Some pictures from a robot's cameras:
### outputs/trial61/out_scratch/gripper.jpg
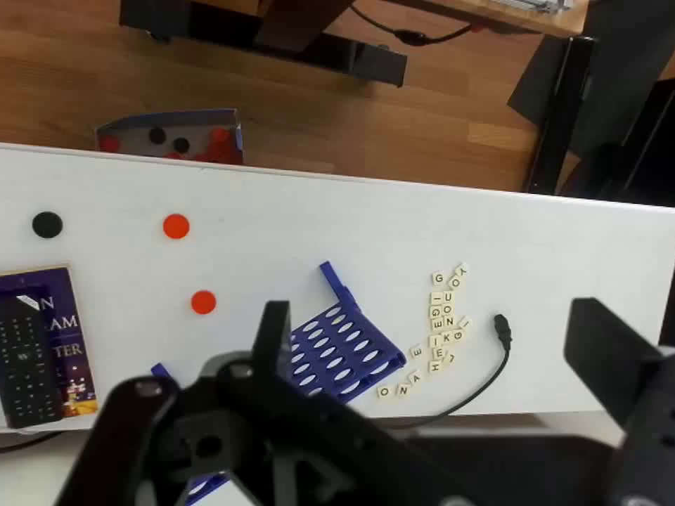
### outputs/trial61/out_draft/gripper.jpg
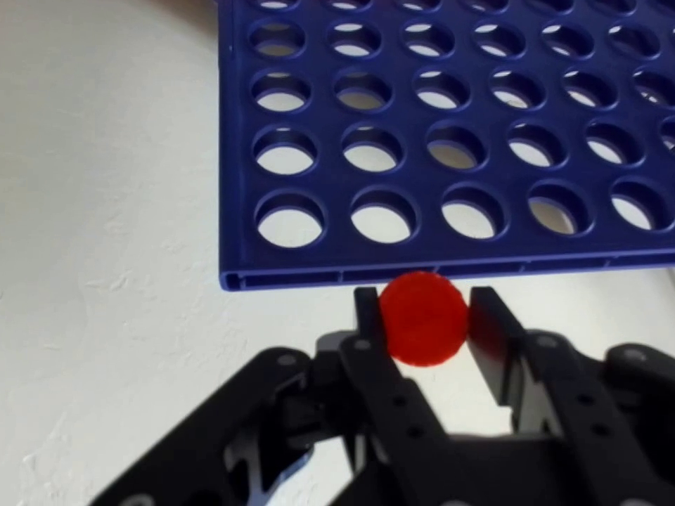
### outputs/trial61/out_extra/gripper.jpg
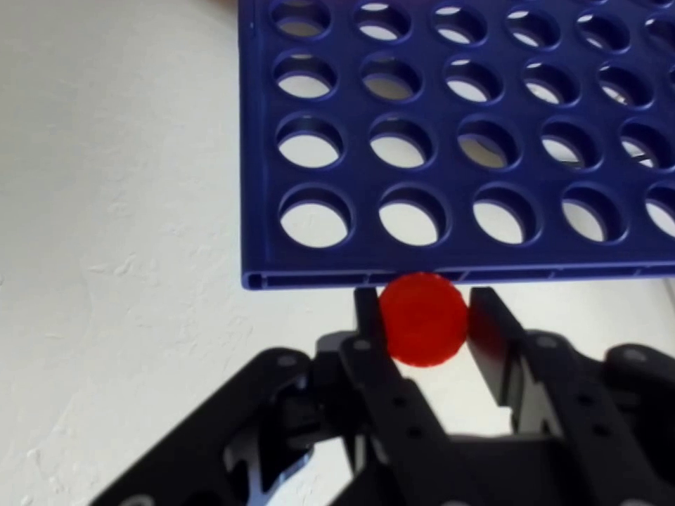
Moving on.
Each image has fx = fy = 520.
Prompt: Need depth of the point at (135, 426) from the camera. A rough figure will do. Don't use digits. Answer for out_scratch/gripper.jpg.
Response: Four inches

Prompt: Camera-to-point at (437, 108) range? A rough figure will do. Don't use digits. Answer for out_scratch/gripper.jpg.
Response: Fifty-five inches

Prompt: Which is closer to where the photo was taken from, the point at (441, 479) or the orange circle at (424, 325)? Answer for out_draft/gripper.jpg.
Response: The point at (441, 479)

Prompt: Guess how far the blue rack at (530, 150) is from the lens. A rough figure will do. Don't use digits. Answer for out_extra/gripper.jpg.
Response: Eight inches

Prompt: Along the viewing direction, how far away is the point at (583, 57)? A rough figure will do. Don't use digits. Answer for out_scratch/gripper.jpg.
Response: Fifty-six inches

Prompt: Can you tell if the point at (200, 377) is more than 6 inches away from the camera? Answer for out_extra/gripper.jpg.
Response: Yes

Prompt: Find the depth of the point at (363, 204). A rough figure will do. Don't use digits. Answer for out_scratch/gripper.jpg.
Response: Twenty-eight inches

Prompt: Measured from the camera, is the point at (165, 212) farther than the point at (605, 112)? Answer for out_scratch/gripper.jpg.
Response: No

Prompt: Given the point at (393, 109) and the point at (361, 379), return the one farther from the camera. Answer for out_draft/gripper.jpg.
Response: The point at (393, 109)

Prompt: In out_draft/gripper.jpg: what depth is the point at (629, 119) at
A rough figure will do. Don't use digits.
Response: Nine inches

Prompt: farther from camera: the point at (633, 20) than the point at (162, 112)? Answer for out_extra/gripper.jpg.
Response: No

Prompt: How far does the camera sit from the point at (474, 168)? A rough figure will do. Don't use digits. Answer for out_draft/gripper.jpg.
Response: Eight inches

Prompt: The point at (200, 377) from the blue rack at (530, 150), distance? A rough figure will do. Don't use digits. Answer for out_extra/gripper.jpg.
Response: Seven inches

